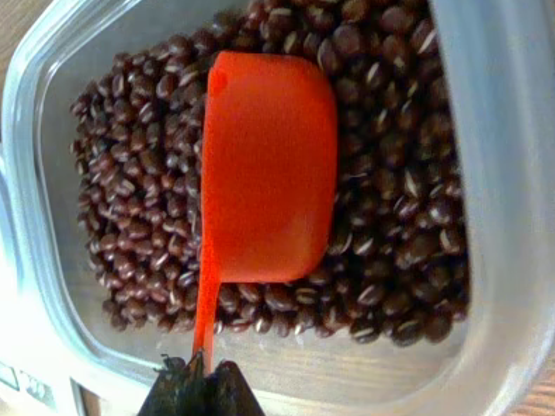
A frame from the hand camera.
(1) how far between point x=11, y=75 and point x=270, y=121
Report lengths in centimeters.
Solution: Roughly 10 centimeters in a straight line.
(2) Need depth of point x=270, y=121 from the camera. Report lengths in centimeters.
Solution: About 10 centimeters.
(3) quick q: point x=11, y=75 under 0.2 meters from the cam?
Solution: yes
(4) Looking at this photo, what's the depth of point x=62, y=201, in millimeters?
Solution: Point x=62, y=201 sits about 162 millimeters away.
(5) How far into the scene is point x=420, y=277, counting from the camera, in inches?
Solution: 4 inches.
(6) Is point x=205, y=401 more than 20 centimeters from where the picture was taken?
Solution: no
